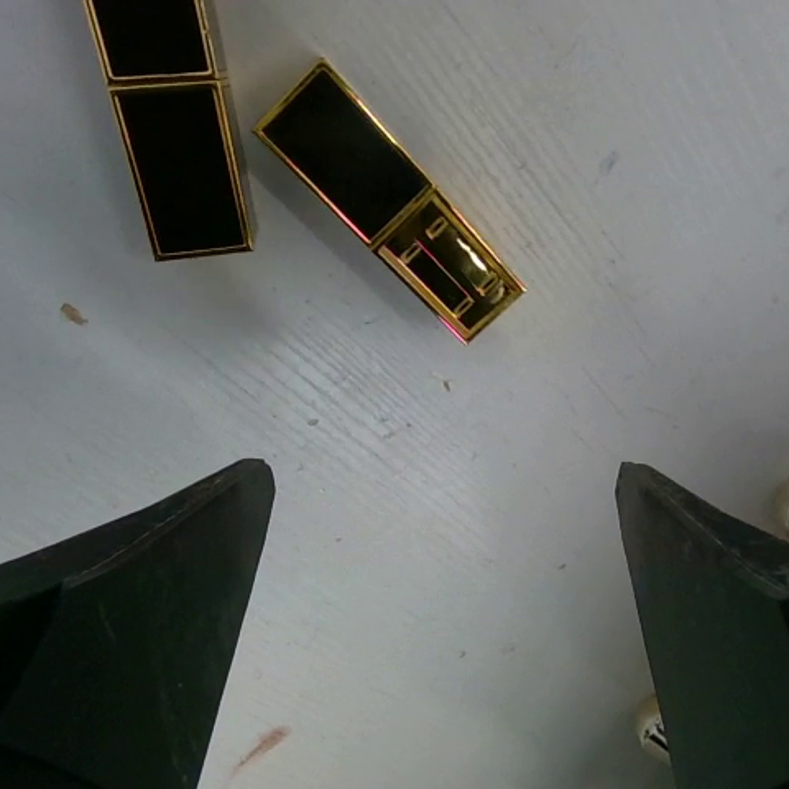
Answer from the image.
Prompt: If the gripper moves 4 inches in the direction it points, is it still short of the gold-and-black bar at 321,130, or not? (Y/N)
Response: N

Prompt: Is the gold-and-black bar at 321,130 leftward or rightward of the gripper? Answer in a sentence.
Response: The side of the gripper that the gold-and-black bar at 321,130 is on is the left.

